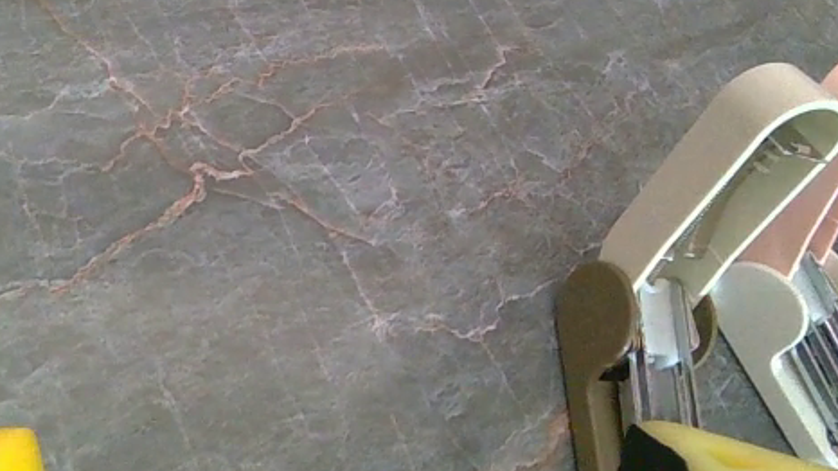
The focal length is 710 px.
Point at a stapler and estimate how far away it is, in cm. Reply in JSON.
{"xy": [635, 308], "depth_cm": 16.0}
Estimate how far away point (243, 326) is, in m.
0.151
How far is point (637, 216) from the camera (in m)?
0.164
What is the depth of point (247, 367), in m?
0.148
